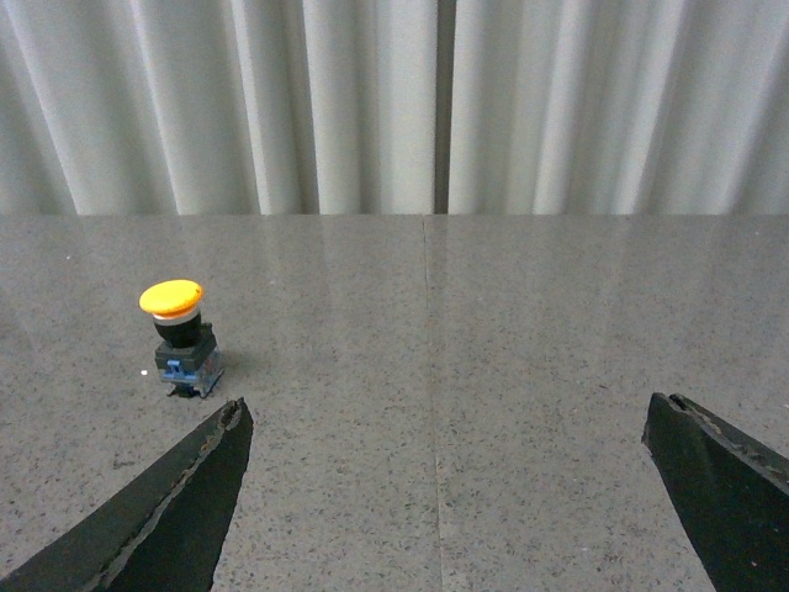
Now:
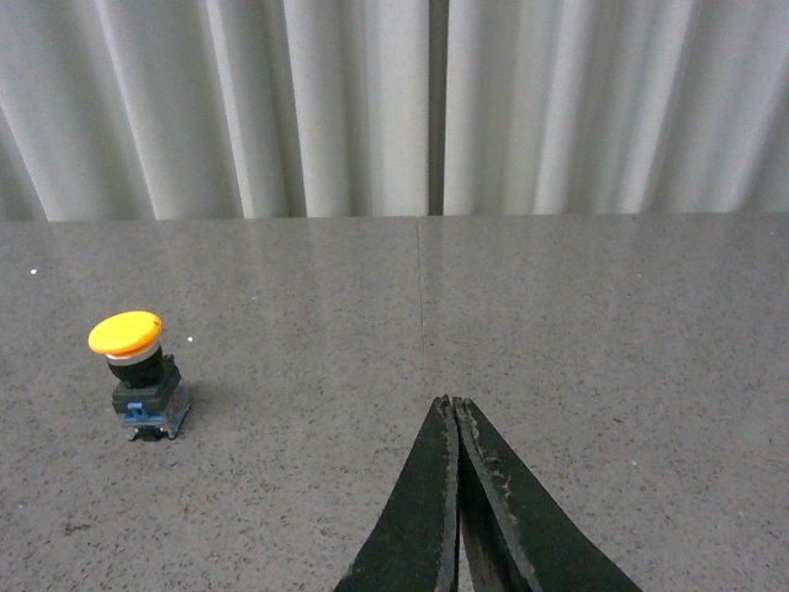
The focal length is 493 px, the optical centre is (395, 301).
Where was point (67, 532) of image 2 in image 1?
[115, 467]
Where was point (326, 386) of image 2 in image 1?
[340, 356]
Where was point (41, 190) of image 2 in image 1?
[73, 185]
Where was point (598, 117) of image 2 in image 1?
[594, 124]
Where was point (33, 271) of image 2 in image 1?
[68, 258]
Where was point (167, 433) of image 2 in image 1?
[199, 392]
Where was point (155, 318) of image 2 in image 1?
[197, 287]
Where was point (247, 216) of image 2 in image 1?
[263, 212]
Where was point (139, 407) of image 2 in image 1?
[177, 365]
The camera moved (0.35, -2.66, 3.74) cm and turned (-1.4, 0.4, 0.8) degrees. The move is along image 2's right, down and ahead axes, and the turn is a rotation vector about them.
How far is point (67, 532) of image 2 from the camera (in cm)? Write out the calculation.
Match in image 1: (115, 467)
Lens distortion: small
Corrected for the turn = (115, 467) rotated by (1.4, -0.4, -0.8) degrees = (115, 458)
Shift in y = 458 - 532 = -74 px
Pixels from centre = 458 - 301 = 157 px
Depth = (focal length * move down - pixels from centre * move ahead) / shift = (493 * (-2.66) - 157 * 3.74) / (-74) = (-1311.38 - 587.18) / (-74) = -1898.56 / (-74) = 25.7 cm
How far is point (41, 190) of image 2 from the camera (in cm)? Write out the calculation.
Match in image 1: (73, 185)
Lens distortion: small
Corrected for the turn = (73, 185) rotated by (1.4, -0.4, -0.8) degrees = (64, 176)
Shift in x = 64 - 41 = 23 px
Pixels from centre = 64 - 395 = -331 px
Depth = (focal length * move right - pixels from centre * move ahead) / shift = (493 * 0.35 - (-331) * 3.74) / 23 = (172.55 - (-1237.94)) / 23 = 1410.49 / 23 = 61.3 cm
